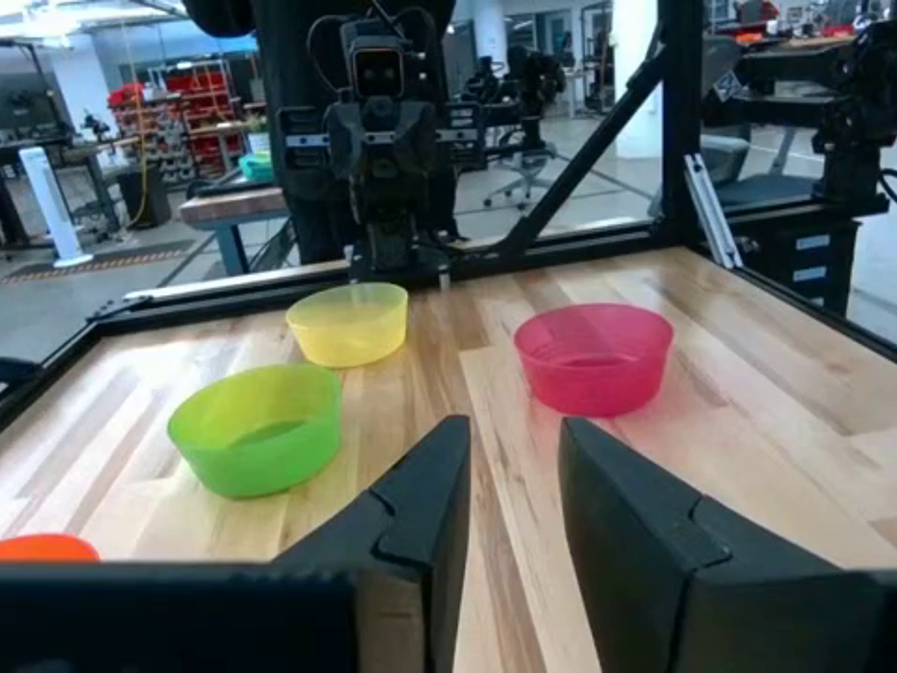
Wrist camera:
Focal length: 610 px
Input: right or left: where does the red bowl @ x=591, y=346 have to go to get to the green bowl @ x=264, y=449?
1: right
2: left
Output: 2
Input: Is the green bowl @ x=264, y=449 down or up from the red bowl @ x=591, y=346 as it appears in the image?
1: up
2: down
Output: 2
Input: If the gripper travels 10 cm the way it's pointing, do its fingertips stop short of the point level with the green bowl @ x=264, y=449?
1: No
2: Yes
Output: 2
